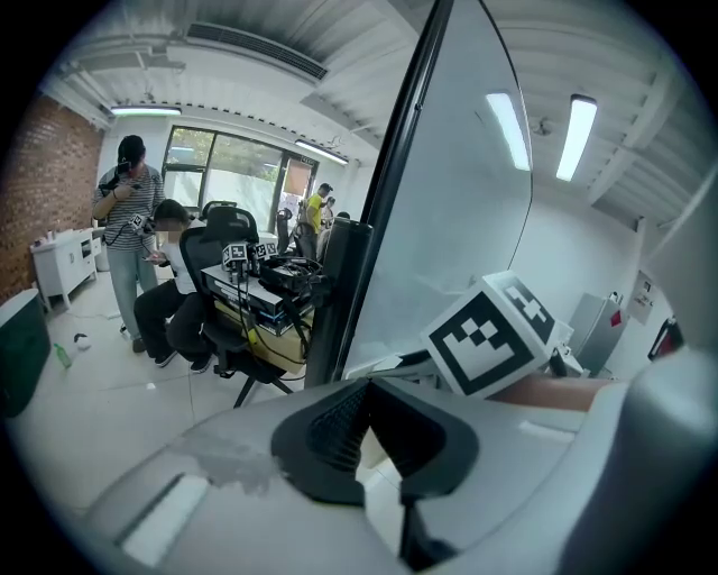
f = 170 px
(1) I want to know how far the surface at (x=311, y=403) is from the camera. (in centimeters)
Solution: 6.7 centimeters
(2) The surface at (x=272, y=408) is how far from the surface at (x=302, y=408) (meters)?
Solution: 0.013 meters
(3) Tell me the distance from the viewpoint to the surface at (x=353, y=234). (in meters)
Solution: 0.110 meters
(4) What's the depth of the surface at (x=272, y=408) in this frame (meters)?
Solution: 0.058 meters
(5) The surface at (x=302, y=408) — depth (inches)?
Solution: 2.4 inches
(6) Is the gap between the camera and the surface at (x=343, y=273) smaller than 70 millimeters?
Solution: nope
